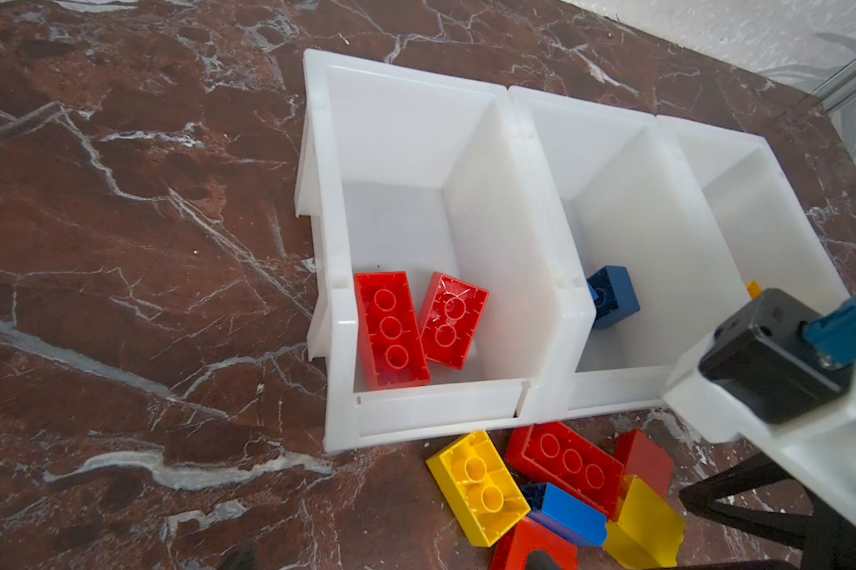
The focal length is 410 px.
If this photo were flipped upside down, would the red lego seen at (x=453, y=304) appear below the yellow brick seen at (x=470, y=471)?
yes
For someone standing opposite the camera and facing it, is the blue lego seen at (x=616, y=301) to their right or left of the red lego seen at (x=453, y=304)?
left
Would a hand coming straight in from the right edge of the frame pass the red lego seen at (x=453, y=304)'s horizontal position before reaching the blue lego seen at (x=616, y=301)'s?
no
